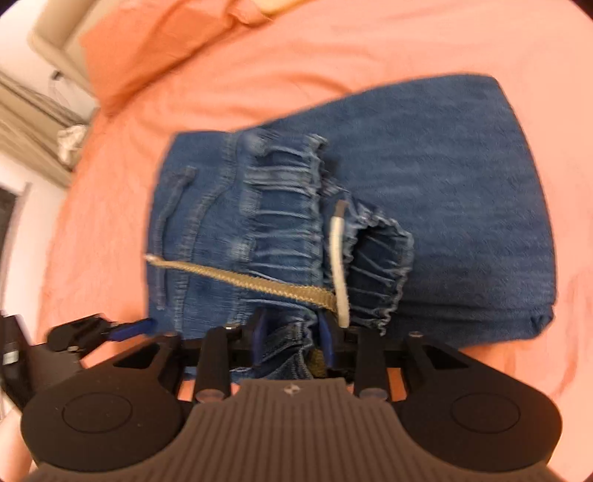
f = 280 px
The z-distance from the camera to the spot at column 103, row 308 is 37.7 cm.
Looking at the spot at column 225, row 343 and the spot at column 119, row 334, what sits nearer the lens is the spot at column 225, row 343.
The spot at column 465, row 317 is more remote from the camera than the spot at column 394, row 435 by 9.8 cm.
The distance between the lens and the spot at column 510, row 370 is 12.5 cm.
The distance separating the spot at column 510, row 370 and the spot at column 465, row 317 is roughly 5.5 cm.
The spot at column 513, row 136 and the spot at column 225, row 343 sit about 23.5 cm from each other.
